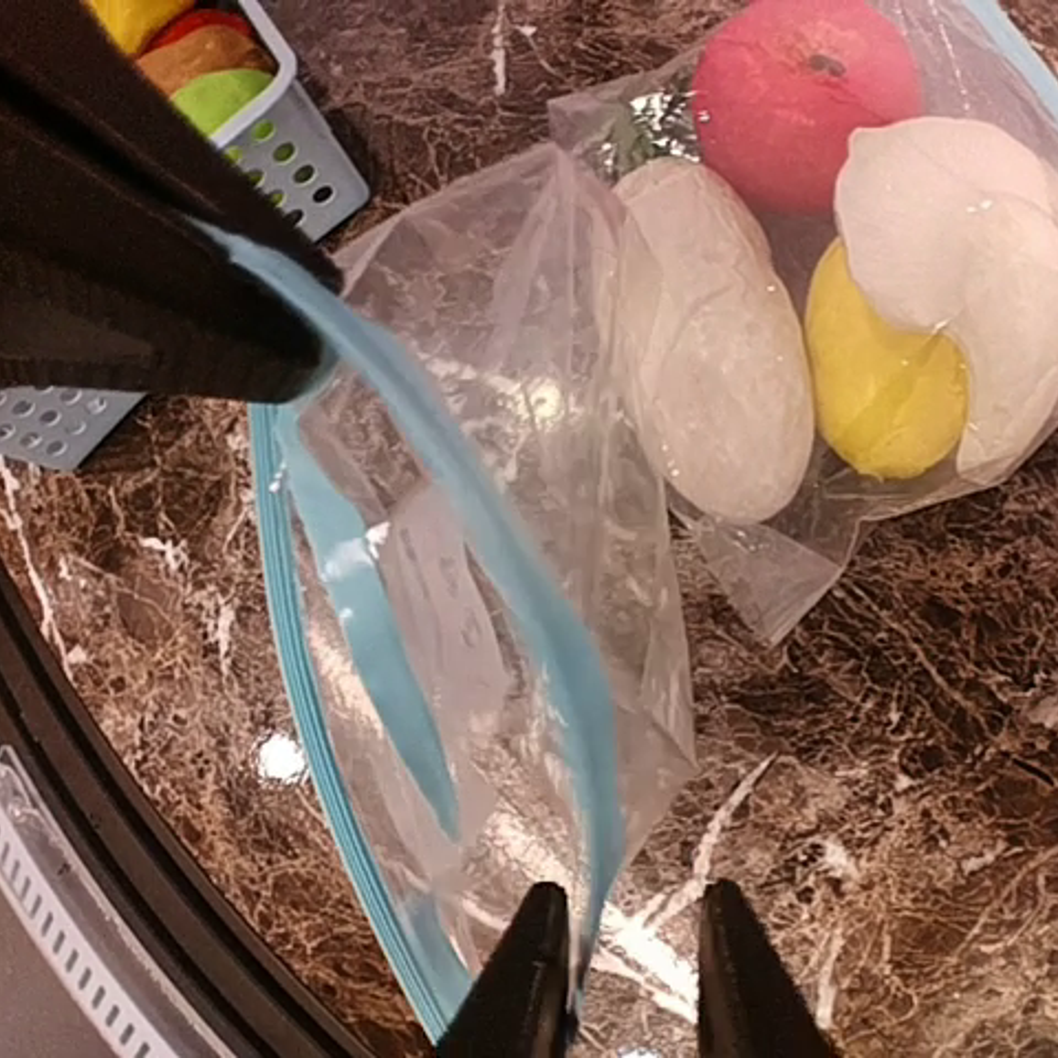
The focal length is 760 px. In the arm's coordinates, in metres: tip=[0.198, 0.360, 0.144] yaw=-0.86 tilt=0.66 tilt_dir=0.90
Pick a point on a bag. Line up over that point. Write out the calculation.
Bag: at (904, 197)
Going straight down, the gripper lands at: (699, 784)
Gap right in the image ≈ 0.060 m
Gap up in the image ≈ 0.143 m
Image right, in the arm's axes = (cos(yaw), sin(yaw)) = (cos(-0.86), sin(-0.86)) = (0.652, -0.758)
Image up, in the arm's axes = (-sin(yaw), cos(yaw)) = (0.758, 0.652)
Move = gap right * image right + gap up * image up = 0.060 * (0.652, -0.758) + 0.143 * (0.758, 0.652) = (0.148, 0.048) m
Target = tip + move = (0.198, 0.360) + (0.148, 0.048) = (0.346, 0.408) m
Length of the move = sqrt(0.148^2 + 0.048^2) = 0.156 m
Lined up already (within 0.02 m)? 0.156 >= 0.02, so no
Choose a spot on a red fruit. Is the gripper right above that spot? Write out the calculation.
Red fruit: at (796, 76)
Going straight down, the gripper lands at: (699, 784)
Gap right in the image ≈ 0.039 m
Gap up in the image ≈ 0.200 m
Image right, in the arm's axes = (cos(yaw), sin(yaw)) = (cos(-0.86), sin(-0.86)) = (0.652, -0.758)
Image up, in the arm's axes = (-sin(yaw), cos(yaw)) = (0.758, 0.652)
Move = gap right * image right + gap up * image up = 0.039 * (0.652, -0.758) + 0.200 * (0.758, 0.652) = (0.177, 0.101) m
Target = tip + move = (0.198, 0.360) + (0.177, 0.101) = (0.375, 0.461) m
Length of the move = sqrt(0.177^2 + 0.101^2) = 0.204 m
Lined up (within 0.02 m)? 0.204 >= 0.02, so no
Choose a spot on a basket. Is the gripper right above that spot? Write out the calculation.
Basket: at (283, 144)
Going straight down, the gripper lands at: (699, 784)
Gap right in the image ≈ -0.131 m
Gap up in the image ≈ 0.208 m
Image right, in the arm's axes = (cos(yaw), sin(yaw)) = (cos(-0.86), sin(-0.86)) = (0.652, -0.758)
Image up, in the arm's axes = (-sin(yaw), cos(yaw)) = (0.758, 0.652)
Move = gap right * image right + gap up * image up = -0.131 * (0.652, -0.758) + 0.208 * (0.758, 0.652) = (0.072, 0.235) m
Target = tip + move = (0.198, 0.360) + (0.072, 0.235) = (0.270, 0.595) m
Length of the move = sqrt(0.072^2 + 0.235^2) = 0.246 m
Lined up (within 0.02 m)? 0.246 >= 0.02, so no
